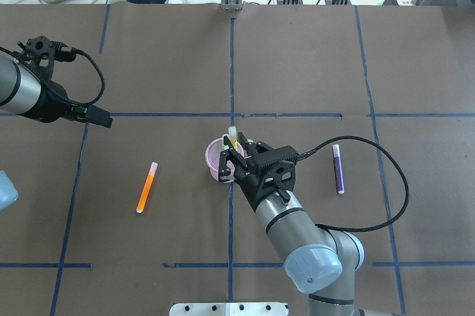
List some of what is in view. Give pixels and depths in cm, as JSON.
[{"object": "purple highlighter pen", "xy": [339, 171], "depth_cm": 83.4}, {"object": "orange highlighter pen", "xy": [154, 165], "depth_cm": 83.7}, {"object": "aluminium frame post", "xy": [232, 0], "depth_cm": 99.2}]
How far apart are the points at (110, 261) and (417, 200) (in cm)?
78.0
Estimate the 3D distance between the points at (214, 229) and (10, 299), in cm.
48.4
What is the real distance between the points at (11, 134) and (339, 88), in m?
0.928
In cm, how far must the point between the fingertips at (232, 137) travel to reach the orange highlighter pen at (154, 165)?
26.9
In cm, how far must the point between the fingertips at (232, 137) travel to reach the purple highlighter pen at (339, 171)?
32.7
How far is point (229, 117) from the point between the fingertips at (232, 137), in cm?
22.6
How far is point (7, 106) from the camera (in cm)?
47.2
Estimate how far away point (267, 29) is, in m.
1.007
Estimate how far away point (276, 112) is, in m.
0.900
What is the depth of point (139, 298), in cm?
73.1
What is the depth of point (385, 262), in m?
0.761
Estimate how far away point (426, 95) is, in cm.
93.0
